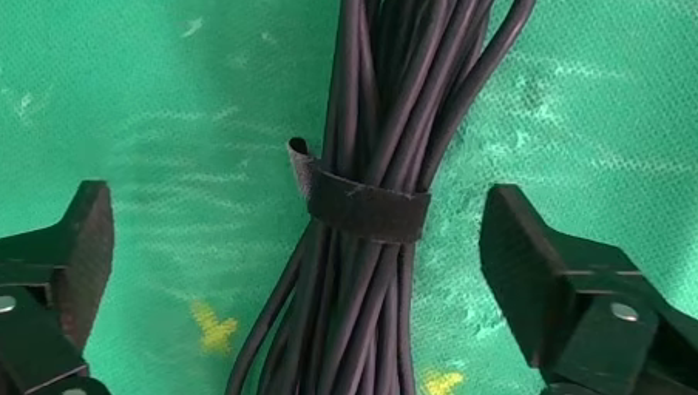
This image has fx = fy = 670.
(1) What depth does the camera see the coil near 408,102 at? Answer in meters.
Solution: Estimated at 0.134 meters.
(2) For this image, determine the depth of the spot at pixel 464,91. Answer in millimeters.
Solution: Approximately 142 millimeters.
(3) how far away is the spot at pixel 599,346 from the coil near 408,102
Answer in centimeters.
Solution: Looks like 5.5 centimeters.
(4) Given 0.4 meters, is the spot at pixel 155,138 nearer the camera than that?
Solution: Yes.
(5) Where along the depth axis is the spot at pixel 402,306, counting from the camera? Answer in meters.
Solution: Estimated at 0.153 meters.
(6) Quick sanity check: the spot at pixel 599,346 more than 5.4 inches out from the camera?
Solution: No.
